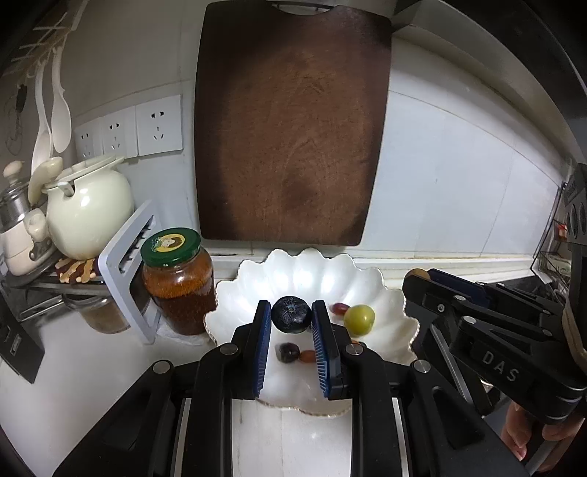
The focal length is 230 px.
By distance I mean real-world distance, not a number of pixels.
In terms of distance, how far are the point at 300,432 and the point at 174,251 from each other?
26.5 centimetres

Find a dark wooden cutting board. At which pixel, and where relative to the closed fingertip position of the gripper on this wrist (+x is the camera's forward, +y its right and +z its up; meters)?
[290,121], offset (0.137, 0.000, 0.204)

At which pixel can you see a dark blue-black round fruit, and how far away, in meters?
(291, 319), 0.116 meters

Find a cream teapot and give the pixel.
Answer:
[88,217]

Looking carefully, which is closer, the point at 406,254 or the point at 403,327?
the point at 403,327

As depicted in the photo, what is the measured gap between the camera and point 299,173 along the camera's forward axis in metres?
0.31

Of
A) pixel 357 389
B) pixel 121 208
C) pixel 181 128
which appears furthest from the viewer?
pixel 181 128

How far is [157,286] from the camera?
0.24 m

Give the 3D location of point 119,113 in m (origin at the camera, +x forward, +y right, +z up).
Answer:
(0.242, -0.285, 0.225)

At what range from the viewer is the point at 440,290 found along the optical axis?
11.7 cm

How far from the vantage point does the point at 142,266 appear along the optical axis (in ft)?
0.92

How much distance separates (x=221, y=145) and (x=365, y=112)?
20.6cm

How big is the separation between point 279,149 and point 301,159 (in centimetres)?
3.3

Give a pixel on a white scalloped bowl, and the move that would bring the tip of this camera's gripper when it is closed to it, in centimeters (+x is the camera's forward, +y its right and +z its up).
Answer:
(297, 272), offset (26.7, 1.2, -0.6)

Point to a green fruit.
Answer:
(360, 320)

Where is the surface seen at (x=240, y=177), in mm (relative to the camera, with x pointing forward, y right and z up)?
(306, -72, 102)

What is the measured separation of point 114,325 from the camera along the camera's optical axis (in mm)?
268

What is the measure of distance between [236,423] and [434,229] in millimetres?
491

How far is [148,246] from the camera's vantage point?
0.810 feet

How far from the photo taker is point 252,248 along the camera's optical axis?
411mm

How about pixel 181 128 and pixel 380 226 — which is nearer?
pixel 181 128

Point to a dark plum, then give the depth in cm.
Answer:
(288, 352), 27.0 cm

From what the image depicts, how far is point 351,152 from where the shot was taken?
0.29 meters
